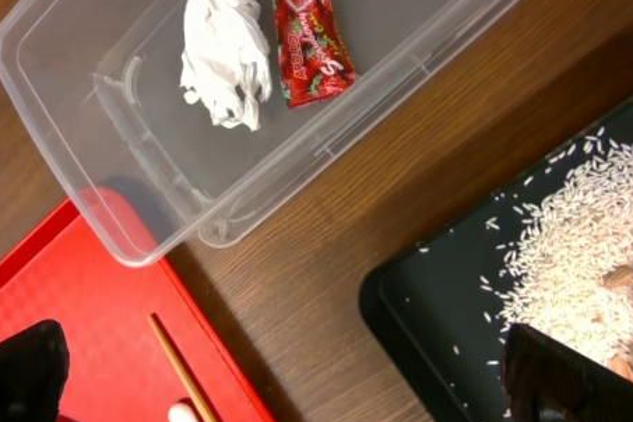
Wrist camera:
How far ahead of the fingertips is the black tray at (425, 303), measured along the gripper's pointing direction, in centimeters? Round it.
17 centimeters
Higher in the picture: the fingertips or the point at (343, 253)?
the point at (343, 253)
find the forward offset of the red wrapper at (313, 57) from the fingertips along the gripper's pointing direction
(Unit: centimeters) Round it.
24 centimeters
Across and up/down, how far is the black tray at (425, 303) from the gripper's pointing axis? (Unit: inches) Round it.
right 4 inches, down 5 inches
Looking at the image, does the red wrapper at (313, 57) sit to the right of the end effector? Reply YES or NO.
YES
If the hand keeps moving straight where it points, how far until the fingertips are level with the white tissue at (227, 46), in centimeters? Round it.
25 centimeters
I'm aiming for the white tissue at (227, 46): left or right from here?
left
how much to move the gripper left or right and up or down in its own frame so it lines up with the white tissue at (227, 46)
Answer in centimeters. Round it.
left 4 centimeters, up 2 centimeters
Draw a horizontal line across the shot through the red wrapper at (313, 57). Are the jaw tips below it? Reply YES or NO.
YES
